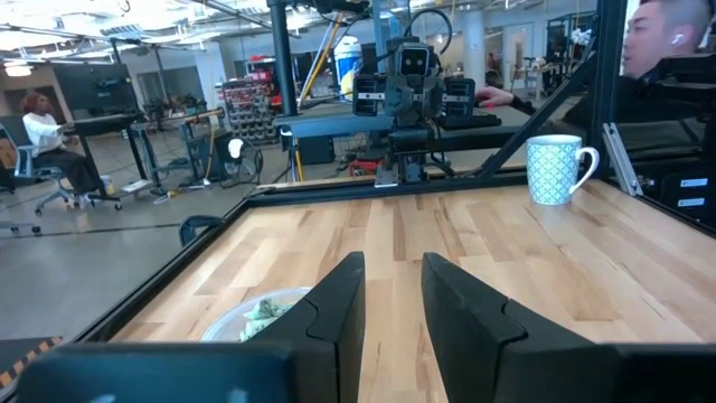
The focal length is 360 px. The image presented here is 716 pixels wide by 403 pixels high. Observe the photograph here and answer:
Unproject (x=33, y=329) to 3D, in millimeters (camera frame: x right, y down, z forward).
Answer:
(-1476, 561, 1613)

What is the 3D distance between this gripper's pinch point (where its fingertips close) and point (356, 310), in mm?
33

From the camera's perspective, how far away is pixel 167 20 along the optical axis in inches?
128.05

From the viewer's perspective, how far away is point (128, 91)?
339.4 cm

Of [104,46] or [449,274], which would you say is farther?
[104,46]

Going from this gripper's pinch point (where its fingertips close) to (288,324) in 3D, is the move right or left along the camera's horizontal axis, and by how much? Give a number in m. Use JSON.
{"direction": "left", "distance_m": 0.023}

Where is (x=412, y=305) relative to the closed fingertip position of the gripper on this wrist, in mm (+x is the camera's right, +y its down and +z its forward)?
(36, 71, 218)

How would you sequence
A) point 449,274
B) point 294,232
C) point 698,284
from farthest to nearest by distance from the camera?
point 294,232 → point 698,284 → point 449,274

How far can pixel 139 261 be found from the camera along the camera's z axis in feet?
6.795

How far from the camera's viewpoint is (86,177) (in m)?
3.053

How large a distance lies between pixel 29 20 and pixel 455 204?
4.284 m

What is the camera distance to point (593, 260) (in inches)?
13.98

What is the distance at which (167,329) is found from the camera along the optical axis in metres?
0.334

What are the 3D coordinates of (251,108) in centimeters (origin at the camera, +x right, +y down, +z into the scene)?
(-102.9, -90.4, 337.9)

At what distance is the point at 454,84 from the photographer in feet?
2.035

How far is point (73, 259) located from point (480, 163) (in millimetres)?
2516

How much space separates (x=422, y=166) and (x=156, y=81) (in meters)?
3.682

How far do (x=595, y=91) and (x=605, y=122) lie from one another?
0.170 feet

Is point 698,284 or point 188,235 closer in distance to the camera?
point 698,284

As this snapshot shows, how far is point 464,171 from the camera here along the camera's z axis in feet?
2.001

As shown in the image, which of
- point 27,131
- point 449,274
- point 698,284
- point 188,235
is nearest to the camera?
point 449,274

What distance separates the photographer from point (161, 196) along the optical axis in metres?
3.025

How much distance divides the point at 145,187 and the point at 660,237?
3.637m

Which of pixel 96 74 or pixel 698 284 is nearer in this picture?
pixel 698 284

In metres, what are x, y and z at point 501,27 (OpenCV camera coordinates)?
(1.137, -1.435, 2.910)

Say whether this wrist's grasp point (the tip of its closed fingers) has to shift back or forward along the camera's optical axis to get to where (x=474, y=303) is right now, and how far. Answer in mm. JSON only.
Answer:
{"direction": "back", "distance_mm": 38}

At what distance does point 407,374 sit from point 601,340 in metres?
0.148
